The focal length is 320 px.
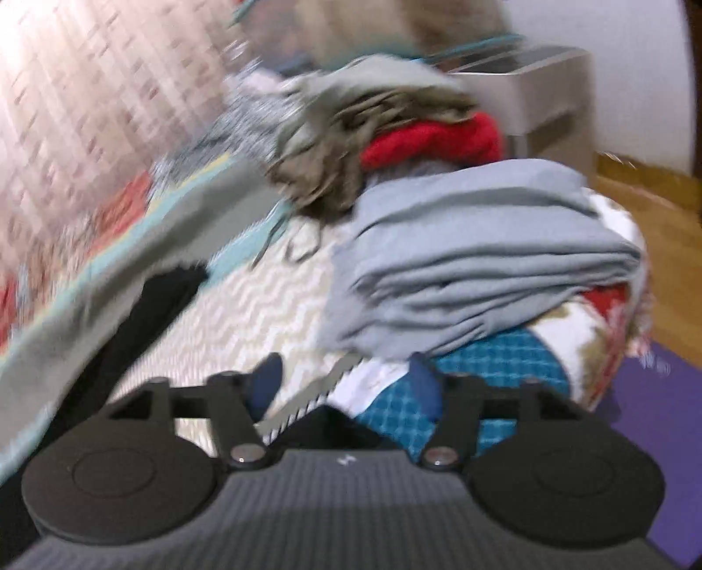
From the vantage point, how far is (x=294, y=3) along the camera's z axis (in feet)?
1.713

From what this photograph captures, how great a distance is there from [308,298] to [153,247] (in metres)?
0.461

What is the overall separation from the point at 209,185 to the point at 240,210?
0.102 meters

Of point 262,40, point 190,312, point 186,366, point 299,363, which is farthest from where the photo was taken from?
point 262,40

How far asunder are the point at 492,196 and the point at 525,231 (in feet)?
0.177

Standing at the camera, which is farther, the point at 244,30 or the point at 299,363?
the point at 244,30

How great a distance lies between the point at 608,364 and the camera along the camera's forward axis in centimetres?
19.3

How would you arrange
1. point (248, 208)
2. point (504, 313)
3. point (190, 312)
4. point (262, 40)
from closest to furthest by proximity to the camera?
point (504, 313) → point (190, 312) → point (248, 208) → point (262, 40)

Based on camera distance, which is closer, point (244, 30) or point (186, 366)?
point (186, 366)

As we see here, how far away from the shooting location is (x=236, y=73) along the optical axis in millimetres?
1079

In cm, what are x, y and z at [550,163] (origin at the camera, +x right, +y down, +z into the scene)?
(21.1, -12.2, 27.4)

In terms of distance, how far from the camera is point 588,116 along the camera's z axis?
496mm

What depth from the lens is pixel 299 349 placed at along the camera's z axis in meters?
0.304

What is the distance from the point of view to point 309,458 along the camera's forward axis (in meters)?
0.055

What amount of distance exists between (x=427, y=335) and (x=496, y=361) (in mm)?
52

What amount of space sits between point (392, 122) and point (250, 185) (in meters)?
0.436

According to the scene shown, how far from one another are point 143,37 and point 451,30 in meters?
1.161

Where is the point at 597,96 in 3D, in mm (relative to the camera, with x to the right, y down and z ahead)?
(964, -711, 819)

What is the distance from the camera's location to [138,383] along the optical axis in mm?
373

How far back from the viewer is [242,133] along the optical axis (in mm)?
913

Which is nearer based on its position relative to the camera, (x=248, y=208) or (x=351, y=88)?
(x=351, y=88)

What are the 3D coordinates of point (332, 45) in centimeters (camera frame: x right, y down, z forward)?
(-3.0, -49.5, 55.6)

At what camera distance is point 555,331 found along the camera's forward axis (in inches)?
7.58
